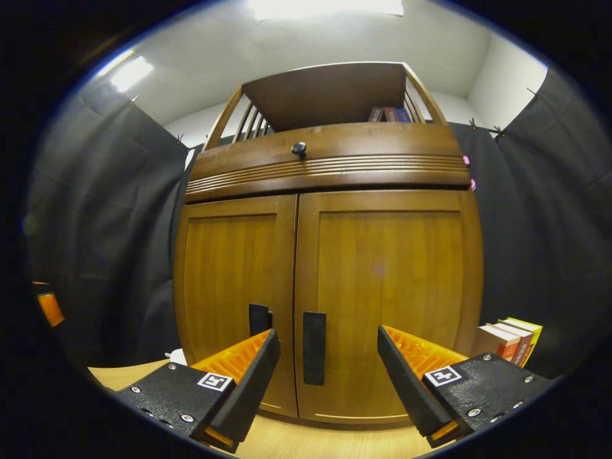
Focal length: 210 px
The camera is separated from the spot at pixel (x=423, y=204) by 268 millimeters.
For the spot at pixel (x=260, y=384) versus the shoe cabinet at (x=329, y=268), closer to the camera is the spot at pixel (x=260, y=384).
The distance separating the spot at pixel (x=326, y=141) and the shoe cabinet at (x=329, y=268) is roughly 263 millimeters.
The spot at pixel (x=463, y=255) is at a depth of 232 millimeters.
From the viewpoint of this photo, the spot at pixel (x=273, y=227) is 335 millimeters away.
